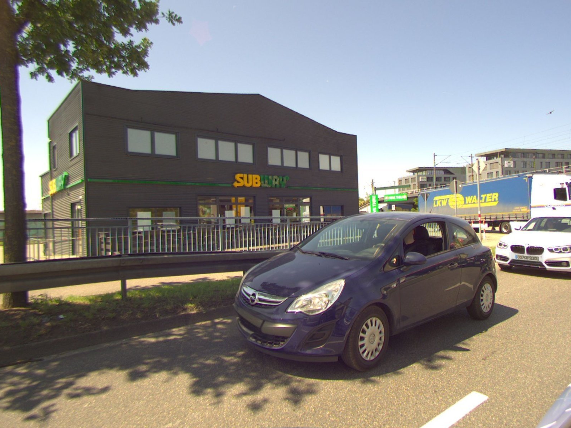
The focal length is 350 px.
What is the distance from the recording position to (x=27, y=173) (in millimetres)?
4567

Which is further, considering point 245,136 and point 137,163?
point 245,136

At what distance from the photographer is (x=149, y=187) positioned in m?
16.1

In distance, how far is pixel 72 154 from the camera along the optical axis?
16.4 metres

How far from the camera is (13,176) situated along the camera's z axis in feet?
14.6

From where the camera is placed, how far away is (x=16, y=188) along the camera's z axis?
447 centimetres

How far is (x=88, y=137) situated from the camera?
14530 mm

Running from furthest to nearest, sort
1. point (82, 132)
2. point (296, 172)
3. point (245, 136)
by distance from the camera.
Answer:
point (296, 172)
point (245, 136)
point (82, 132)

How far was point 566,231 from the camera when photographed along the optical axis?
8.27 meters

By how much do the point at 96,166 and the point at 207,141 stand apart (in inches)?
213

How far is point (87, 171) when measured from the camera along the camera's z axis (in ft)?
47.6

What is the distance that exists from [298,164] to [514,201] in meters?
16.0

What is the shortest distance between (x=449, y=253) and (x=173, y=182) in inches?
574

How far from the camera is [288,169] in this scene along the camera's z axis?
21551 mm

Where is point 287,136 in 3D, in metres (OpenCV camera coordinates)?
(0.11, -4.52, 21.54)

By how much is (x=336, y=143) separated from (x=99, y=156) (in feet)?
49.5

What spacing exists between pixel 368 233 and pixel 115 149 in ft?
43.3

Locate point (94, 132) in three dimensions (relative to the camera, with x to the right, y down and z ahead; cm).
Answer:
(-778, -319, 1466)

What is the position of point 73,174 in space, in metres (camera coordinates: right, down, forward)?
(-9.28, -1.64, 15.81)

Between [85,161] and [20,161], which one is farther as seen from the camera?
[85,161]

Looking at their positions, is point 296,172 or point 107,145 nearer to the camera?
point 107,145

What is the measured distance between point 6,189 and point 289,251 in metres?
3.48

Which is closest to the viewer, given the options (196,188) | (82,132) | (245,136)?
(82,132)
